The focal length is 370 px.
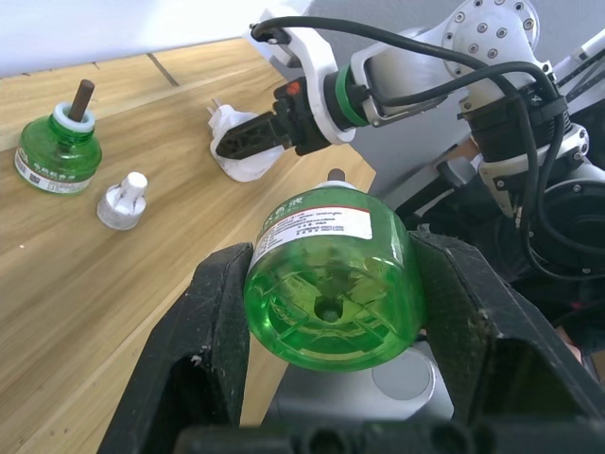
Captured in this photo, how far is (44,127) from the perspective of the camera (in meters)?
0.220

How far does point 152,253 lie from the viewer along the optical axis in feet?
0.868

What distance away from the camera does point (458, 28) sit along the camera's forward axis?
0.765 feet

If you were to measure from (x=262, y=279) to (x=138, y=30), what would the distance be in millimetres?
375

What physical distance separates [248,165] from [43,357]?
0.211 m

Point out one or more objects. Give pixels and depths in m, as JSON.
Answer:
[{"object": "table", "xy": [112, 274], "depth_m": 0.242}, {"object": "white paper label", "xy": [317, 222], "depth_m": 0.087}, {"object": "green liquid bottle", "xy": [331, 284], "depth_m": 0.082}]

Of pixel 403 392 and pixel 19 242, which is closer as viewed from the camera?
pixel 19 242

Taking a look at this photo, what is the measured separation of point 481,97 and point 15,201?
30.0cm

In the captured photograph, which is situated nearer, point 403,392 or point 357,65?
point 357,65

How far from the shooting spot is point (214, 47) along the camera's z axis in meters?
0.474

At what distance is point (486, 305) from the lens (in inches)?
2.46

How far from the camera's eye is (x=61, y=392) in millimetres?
196

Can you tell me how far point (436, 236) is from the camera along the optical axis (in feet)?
0.293

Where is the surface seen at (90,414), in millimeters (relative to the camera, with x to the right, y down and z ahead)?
(-113, 101, 198)

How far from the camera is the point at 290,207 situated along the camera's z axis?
9.9 cm

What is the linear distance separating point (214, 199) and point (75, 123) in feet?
0.416

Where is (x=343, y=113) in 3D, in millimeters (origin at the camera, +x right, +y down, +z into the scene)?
(31, -83, 277)
